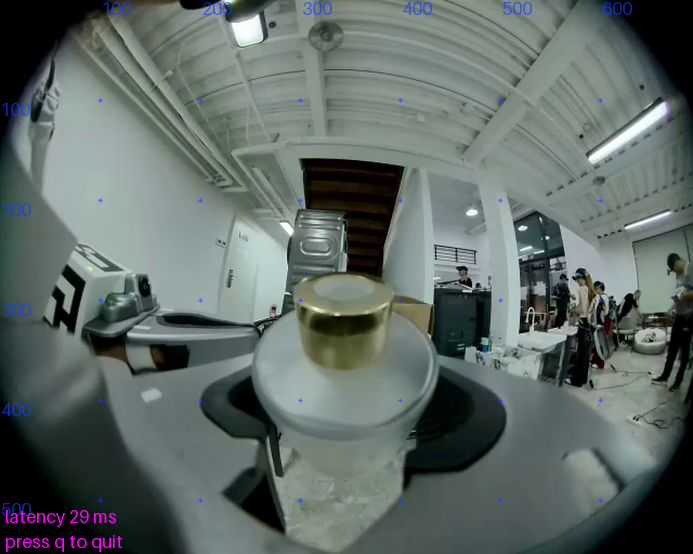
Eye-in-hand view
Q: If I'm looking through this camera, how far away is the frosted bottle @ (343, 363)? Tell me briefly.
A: Looks like 0.07 m.
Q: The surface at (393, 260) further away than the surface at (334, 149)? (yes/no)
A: yes
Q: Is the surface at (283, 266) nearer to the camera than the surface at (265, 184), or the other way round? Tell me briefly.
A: Pretty sure it's the surface at (265, 184).
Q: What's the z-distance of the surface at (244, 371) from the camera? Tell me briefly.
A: It's 0.07 m away.
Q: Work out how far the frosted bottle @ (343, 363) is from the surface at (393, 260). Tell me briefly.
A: Just about 2.58 m.
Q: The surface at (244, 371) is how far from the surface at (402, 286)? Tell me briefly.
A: It comes to 2.11 m.
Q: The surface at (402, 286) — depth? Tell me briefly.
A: 2.04 m from the camera.
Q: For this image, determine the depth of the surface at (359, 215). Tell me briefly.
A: Maybe 2.32 m.
